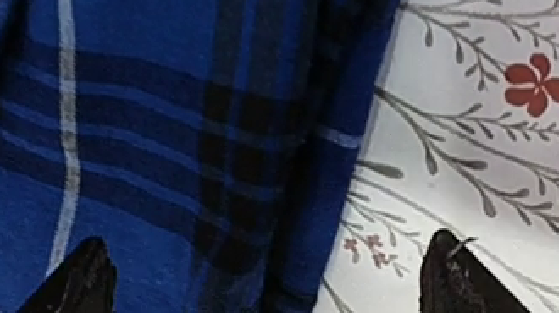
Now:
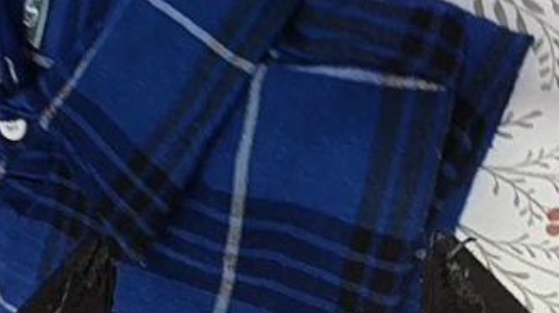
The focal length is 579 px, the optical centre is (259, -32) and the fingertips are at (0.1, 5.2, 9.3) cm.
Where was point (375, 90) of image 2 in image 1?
out of view
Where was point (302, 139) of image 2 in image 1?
out of view
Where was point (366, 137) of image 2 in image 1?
out of view
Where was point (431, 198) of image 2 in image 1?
[312, 36]
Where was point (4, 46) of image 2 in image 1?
out of view
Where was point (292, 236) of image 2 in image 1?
[137, 103]
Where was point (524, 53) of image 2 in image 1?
out of view
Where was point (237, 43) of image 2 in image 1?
out of view
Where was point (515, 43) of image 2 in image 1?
out of view
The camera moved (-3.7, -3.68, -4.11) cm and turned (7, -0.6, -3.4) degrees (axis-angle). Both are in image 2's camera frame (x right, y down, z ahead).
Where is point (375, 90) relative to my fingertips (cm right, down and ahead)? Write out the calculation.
In image 1: out of view, so can't triangulate
Depth ≈ 15.0 cm
Right of the camera ≈ 3.1 cm
Down from the camera ≈ 3.3 cm
From the fingertips = (right, down, depth) - fingertips = (3.1, 3.3, 15.0) - (0.1, 5.2, 9.3) = (3.0, -1.9, 5.7) cm
Would closing now pinch that exact spot? no
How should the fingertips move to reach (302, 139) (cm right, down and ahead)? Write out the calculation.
In image 1: out of view, so can't triangulate
Depth ≈ 15.7 cm
Right of the camera ≈ 1.2 cm
Down from the camera ≈ 4.8 cm
From the fingertips = (right, down, depth) - fingertips = (1.2, 4.8, 15.7) - (0.1, 5.2, 9.3) = (1.1, -0.4, 6.4) cm
Would closing now pinch that exact spot? no
